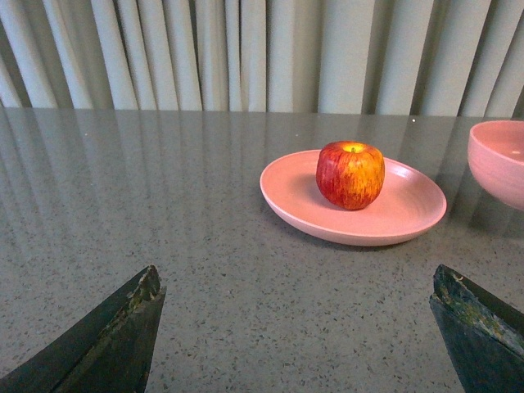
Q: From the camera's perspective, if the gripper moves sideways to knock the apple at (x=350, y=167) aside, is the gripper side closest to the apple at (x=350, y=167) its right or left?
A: right
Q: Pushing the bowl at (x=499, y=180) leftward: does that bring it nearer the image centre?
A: yes
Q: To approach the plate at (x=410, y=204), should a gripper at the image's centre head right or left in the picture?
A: right
